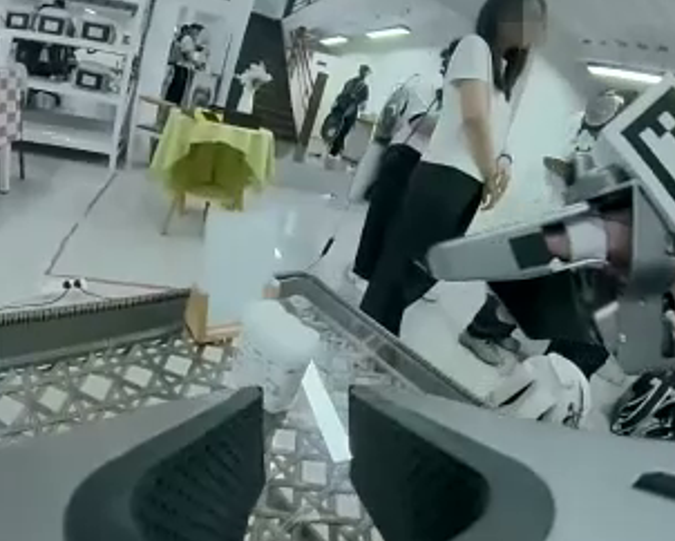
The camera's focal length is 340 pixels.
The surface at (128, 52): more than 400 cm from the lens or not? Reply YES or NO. NO
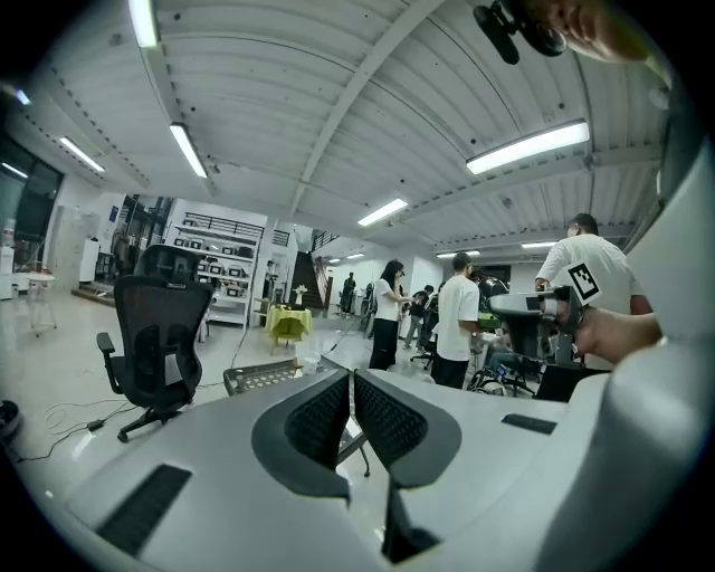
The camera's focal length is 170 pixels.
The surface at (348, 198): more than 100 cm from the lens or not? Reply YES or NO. YES
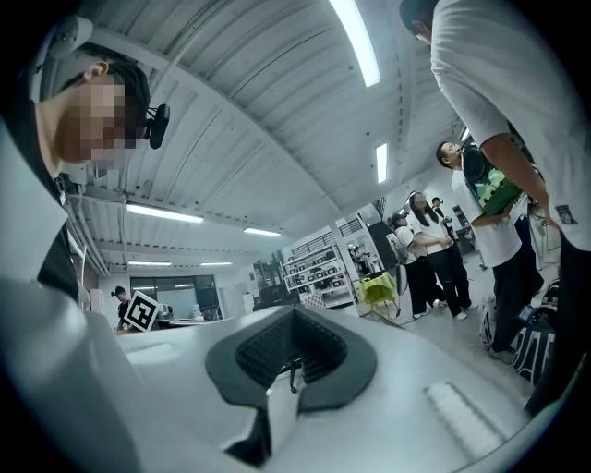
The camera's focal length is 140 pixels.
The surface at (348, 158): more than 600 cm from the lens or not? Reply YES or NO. NO
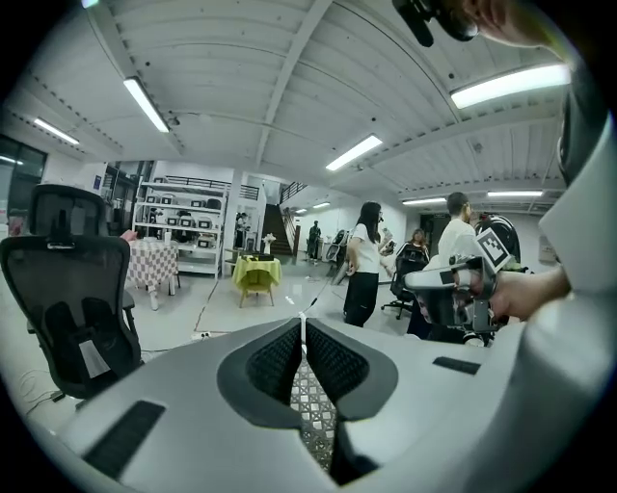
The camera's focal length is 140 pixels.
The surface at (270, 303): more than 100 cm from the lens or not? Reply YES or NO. YES
